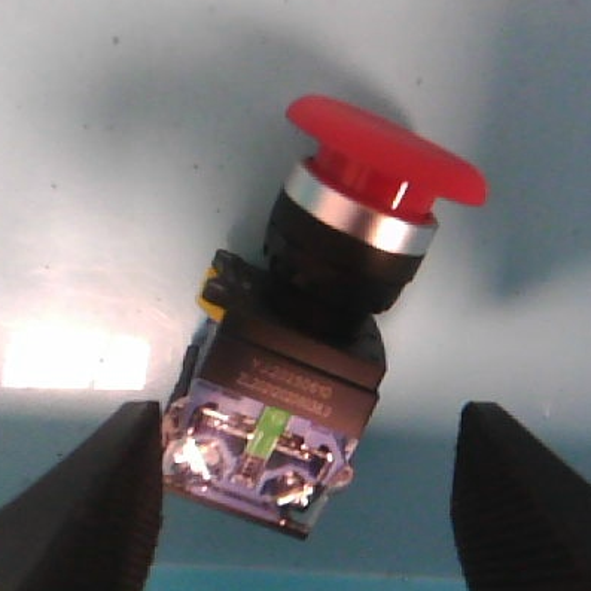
Q: Camera distance of the red cap near x=369, y=158? Report lengths in cm.
A: ~12.5 cm
Q: How long is the red cap near x=369, y=158, measured along its longest visible side? Report lengths in cm.
A: ~3.1 cm
